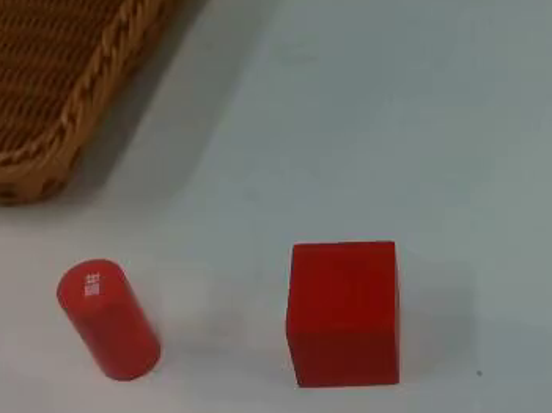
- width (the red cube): 4.8 centimetres
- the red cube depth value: 40.6 centimetres
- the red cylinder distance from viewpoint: 41.2 centimetres
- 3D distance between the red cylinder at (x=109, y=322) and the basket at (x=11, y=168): 12.1 centimetres
